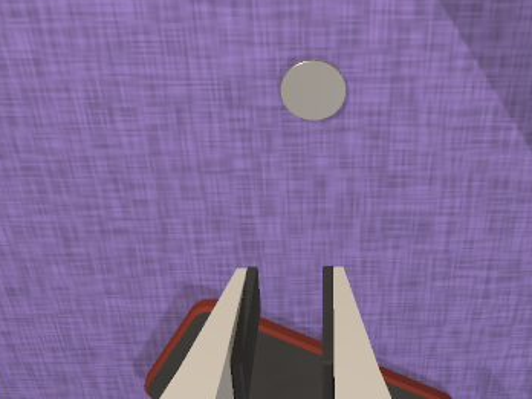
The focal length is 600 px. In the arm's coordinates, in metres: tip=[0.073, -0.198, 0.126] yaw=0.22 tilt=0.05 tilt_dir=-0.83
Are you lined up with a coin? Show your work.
Coin: at (312, 89)
Spot straight below the gripper: (299, 101)
Offset right in the image ≈ 0.005 m
Offset up in the image ≈ 0.006 m
Image right, in the arm's axes = (cos(yaw), sin(yaw)) = (cos(0.22), sin(0.22)) = (0.976, 0.218)
Image up, in the arm's axes = (-sin(yaw), cos(yaw)) = (-0.218, 0.976)
Move = offset right * image right + offset up * image up = 0.005 * (0.976, 0.218) + 0.006 * (-0.218, 0.976) = (0.004, 0.007) m
Target = tip + move = (0.073, -0.198) + (0.004, 0.007) = (0.077, -0.191) m
Distance to move = sqrt(0.004^2 + 0.007^2) = 0.008 m
Lined up (within 0.02 m)? 0.008 < 0.02, so yes
